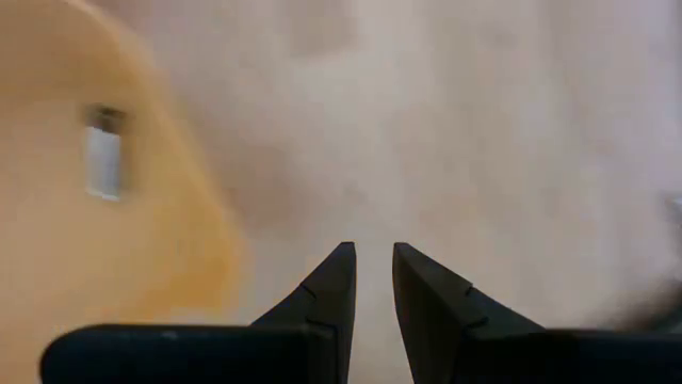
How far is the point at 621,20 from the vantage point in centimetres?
27.2

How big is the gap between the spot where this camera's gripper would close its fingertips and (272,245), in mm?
126

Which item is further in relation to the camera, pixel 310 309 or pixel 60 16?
pixel 60 16

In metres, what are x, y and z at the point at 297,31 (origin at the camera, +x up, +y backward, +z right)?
(0.100, -0.213, -0.029)

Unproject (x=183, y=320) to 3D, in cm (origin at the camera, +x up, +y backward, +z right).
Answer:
(-7.8, -21.1, -9.8)

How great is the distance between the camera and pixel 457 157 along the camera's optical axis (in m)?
0.248

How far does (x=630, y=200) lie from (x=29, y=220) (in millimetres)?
428

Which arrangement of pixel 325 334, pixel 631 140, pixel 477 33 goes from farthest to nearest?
pixel 631 140, pixel 477 33, pixel 325 334

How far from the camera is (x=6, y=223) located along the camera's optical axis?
0.184m

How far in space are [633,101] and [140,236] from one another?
1.251 ft

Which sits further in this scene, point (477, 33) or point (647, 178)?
point (647, 178)

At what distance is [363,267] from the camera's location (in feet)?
0.779

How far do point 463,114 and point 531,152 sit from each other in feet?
0.214

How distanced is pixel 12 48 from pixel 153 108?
7.2 centimetres

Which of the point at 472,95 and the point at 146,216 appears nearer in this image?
the point at 146,216

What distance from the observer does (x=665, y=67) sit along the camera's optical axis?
0.941ft

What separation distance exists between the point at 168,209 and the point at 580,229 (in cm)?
30.8

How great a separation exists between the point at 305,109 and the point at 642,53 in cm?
28.1

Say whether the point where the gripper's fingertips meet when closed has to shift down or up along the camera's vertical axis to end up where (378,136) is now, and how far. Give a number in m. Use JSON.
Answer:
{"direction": "up", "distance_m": 0.057}

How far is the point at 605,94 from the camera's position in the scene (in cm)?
27.5

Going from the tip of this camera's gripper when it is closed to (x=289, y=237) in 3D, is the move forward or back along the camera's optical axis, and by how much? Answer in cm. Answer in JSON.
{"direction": "forward", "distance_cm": 11.4}

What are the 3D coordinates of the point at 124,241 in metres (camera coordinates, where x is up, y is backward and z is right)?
(-0.028, -0.199, -0.128)

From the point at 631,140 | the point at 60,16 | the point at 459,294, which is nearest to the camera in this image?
the point at 459,294

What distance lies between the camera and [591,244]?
0.932 feet

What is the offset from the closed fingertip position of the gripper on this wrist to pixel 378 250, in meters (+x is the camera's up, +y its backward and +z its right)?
(-0.021, -0.130, 0.014)

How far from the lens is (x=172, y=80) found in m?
0.199

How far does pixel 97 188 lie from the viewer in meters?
0.194
